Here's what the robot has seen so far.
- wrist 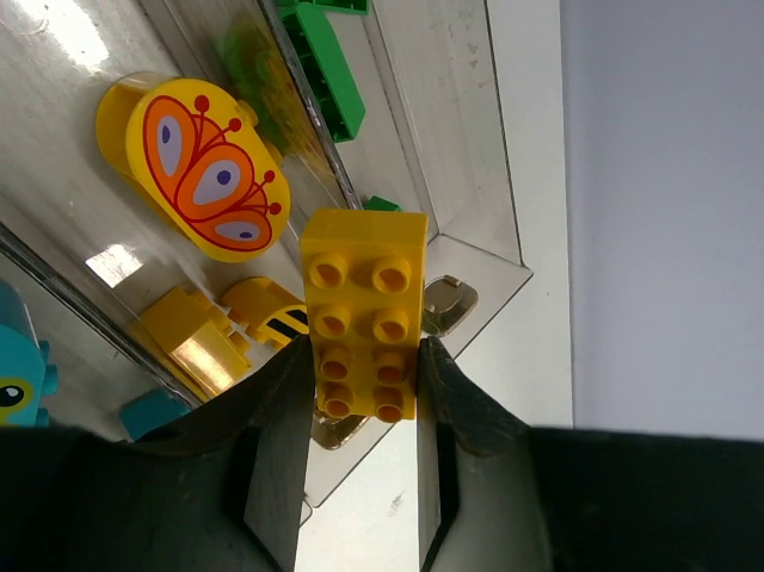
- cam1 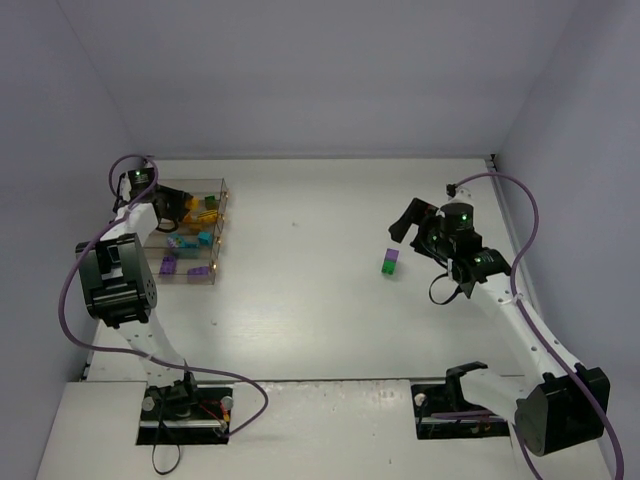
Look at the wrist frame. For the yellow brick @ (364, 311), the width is 3.1 centimeters.
